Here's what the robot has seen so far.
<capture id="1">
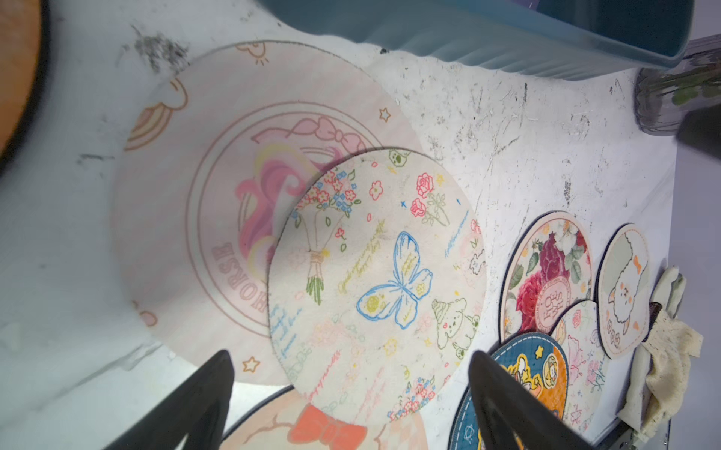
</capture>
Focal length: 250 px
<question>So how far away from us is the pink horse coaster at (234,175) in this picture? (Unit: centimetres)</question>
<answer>12.8</answer>
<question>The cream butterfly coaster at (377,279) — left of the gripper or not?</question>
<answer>No</answer>
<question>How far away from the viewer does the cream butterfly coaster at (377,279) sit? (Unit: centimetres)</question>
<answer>17.1</answer>
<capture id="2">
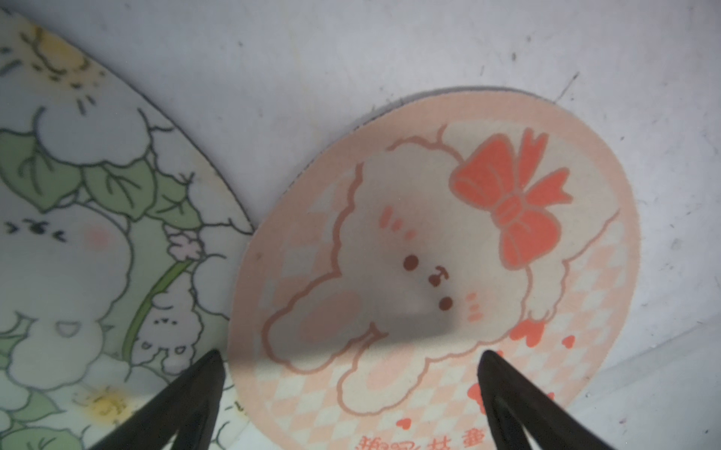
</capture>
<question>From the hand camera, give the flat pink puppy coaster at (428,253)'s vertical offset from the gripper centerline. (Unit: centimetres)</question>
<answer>up by 3.6</answer>
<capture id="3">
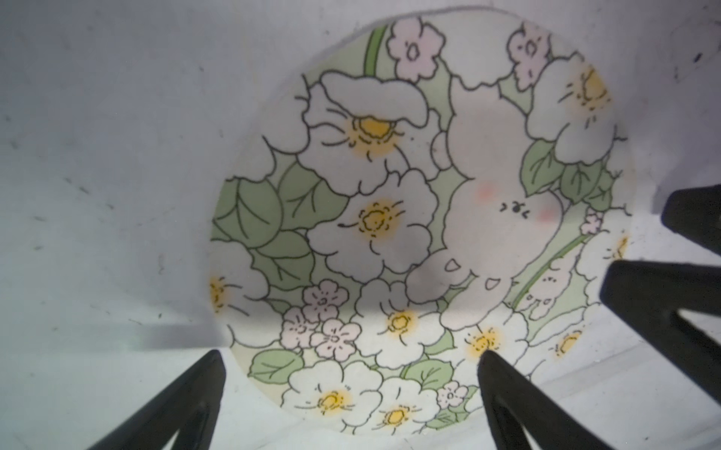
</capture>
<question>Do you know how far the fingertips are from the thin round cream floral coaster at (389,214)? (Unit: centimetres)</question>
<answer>5.5</answer>
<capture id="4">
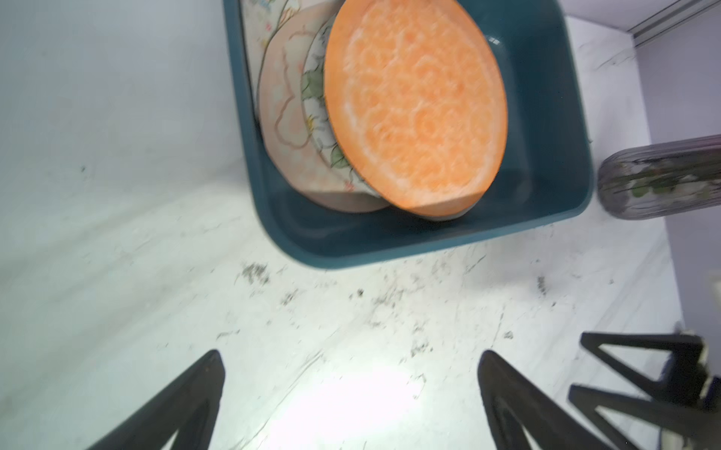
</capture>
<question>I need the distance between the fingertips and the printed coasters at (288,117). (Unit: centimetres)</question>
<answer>19.5</answer>
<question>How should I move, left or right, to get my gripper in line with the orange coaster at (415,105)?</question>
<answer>right</answer>
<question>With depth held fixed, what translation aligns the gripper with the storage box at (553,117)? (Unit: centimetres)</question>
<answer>right by 23.7 / up by 5.6</answer>
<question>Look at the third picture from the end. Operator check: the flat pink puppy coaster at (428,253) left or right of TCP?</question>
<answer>right</answer>
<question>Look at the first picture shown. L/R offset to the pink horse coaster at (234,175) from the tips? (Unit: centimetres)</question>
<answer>left by 6.2</answer>
